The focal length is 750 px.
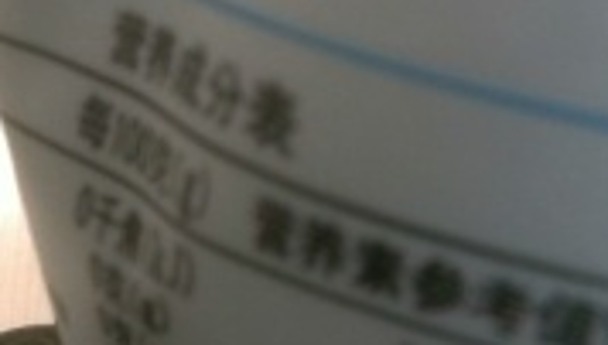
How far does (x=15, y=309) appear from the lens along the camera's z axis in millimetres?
323

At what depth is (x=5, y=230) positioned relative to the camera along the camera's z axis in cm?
30.5

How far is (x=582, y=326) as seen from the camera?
47 mm

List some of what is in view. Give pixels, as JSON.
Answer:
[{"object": "bag", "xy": [517, 107]}]

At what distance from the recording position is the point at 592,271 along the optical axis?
0.149 ft

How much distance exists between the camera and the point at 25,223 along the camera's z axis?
328mm
